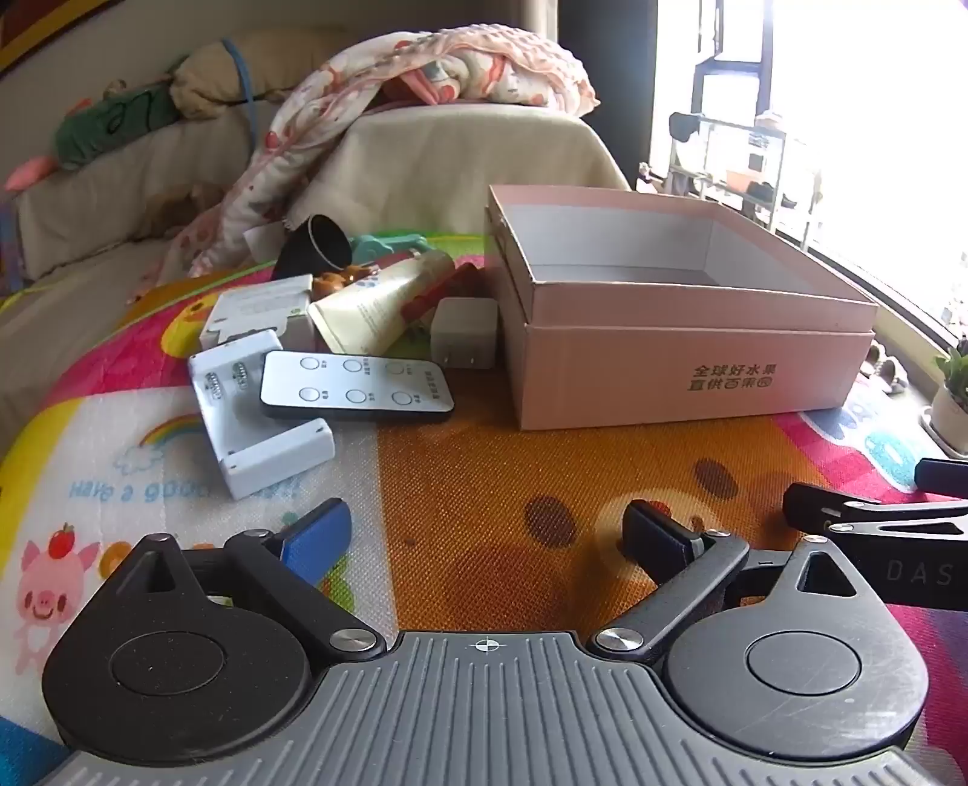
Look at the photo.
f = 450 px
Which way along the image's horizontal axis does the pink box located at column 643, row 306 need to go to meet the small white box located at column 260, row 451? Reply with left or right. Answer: Left
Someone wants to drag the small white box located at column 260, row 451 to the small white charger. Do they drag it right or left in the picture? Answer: Right
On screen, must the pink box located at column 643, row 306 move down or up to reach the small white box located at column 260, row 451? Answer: Down
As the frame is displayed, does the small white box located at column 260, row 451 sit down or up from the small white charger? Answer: Down
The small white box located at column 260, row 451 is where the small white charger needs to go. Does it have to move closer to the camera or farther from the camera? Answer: Closer
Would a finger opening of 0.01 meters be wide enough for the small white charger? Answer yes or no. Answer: No
